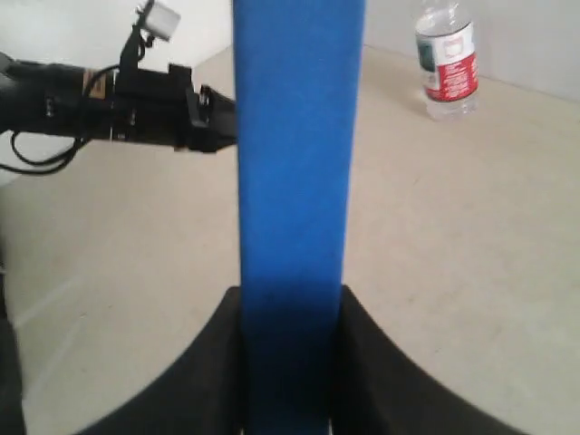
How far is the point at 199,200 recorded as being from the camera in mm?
649

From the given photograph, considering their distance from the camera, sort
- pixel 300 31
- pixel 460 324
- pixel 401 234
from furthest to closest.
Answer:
pixel 401 234 > pixel 460 324 > pixel 300 31

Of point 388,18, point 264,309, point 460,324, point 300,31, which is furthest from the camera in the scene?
point 388,18

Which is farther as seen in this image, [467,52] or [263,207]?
[467,52]

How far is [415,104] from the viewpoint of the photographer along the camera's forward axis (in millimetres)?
653

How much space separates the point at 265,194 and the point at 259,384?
45 millimetres

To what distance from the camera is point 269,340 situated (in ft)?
0.31

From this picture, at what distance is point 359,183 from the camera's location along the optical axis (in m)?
0.56

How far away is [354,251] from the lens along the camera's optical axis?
0.49 meters

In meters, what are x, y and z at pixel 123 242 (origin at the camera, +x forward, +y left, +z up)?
(0.632, 0.232, -0.060)

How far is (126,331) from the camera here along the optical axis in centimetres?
51.0

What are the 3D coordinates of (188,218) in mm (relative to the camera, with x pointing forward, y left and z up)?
(625, 141, -27)

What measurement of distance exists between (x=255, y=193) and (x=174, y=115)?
34.6cm

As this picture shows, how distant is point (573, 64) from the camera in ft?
1.73

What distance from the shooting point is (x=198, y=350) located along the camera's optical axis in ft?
0.30

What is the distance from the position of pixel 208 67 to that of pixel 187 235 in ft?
1.67

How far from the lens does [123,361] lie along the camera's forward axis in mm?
479

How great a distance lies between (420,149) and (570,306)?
0.861 feet

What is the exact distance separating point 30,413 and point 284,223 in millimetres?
516

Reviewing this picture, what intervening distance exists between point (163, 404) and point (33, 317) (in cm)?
60.3

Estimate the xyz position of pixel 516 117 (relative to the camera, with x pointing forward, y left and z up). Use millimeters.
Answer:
(564, -284, 103)

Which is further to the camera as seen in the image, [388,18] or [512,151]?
[388,18]
